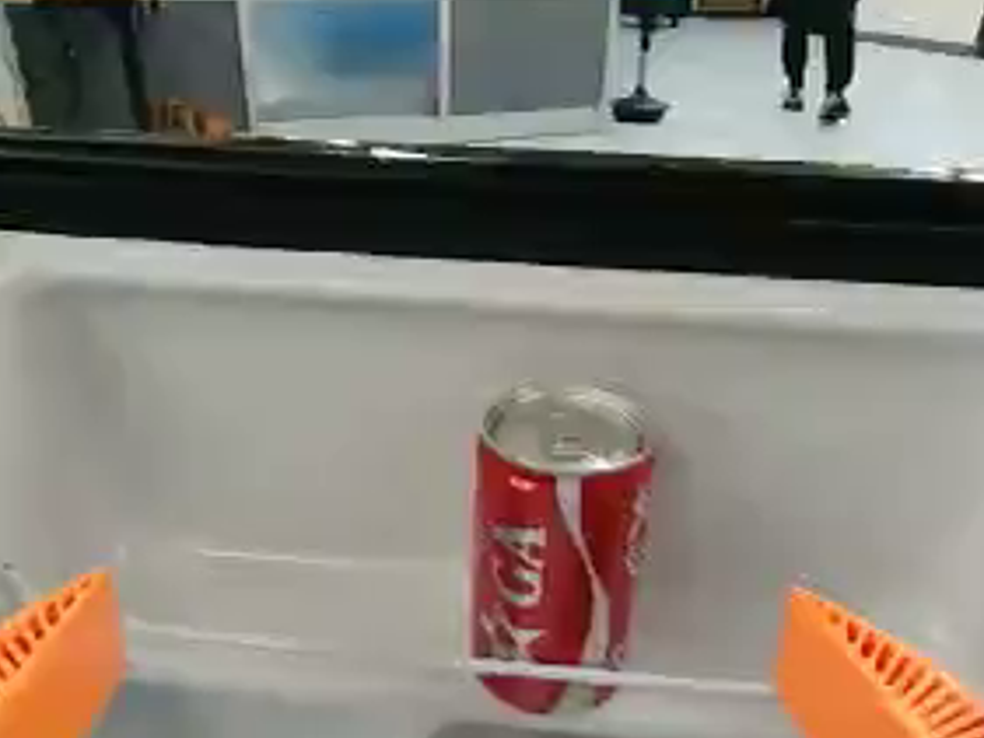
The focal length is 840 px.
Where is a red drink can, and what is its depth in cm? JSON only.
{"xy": [562, 456], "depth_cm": 24.9}
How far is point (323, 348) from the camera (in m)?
0.29
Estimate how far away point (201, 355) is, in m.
0.30
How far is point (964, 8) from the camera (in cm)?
657.6
